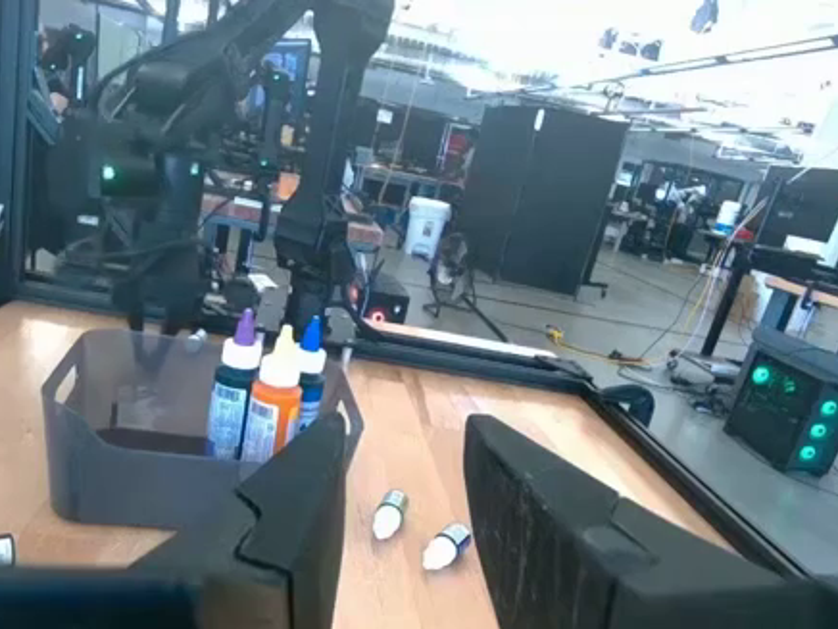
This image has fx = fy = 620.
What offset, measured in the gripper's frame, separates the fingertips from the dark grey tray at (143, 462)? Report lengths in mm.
Move the gripper 126 millimeters to the left, 133 millimeters down and 215 millimeters forward.
